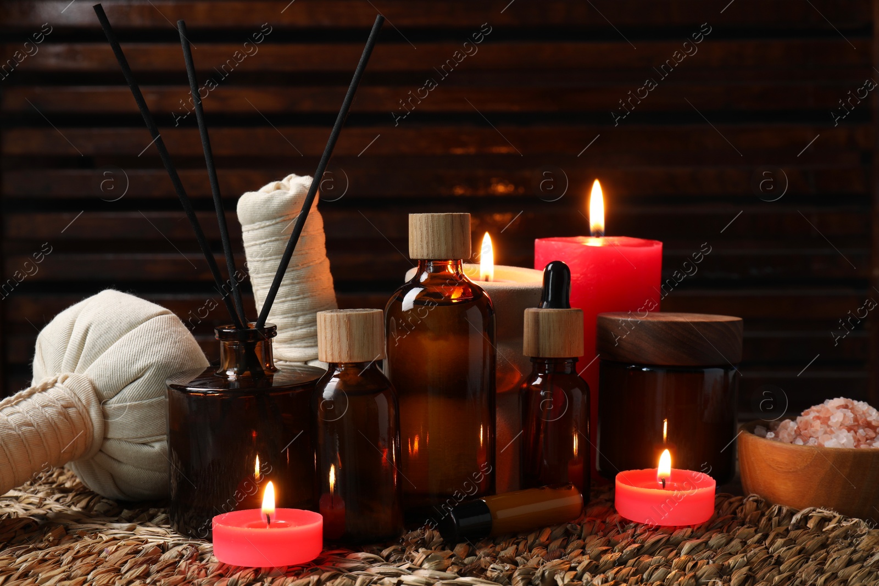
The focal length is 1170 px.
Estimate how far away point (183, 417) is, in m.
0.49
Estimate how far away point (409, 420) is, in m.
0.51
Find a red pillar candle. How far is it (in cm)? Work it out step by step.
Pixel: (603, 283)
Endpoints: (595, 470), (597, 183)
Apparent size = √((597 − 595)² + (470 − 183)²) = 287 px
Physical size ≈ 14.0 cm
Depth = focal length × physical size ÷ apparent size = 1170 × 14.0 ÷ 287 = 57.1 cm
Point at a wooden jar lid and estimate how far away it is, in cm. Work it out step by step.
Pixel: (671, 339)
Endpoints: (599, 335), (741, 341)
Apparent size = √((741 − 599)² + (341 − 335)²) = 142 px
Physical size ≈ 6.5 cm
Depth = focal length × physical size ÷ apparent size = 1170 × 6.5 ÷ 142 = 53.6 cm
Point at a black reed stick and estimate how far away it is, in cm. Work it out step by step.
Pixel: (319, 172)
Endpoints: (259, 325), (380, 14)
Apparent size = √((380 − 259)² + (325 − 14)²) = 334 px
Physical size ≈ 14.1 cm
Depth = focal length × physical size ÷ apparent size = 1170 × 14.1 ÷ 334 = 49.4 cm
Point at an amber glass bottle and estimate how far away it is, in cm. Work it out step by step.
Pixel: (443, 372)
Endpoints: (438, 213), (446, 509)
Apparent size = √((446 − 438)² + (509 − 213)²) = 296 px
Physical size ≈ 12.7 cm
Depth = focal length × physical size ÷ apparent size = 1170 × 12.7 ÷ 296 = 50.2 cm
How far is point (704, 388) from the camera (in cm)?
53.9
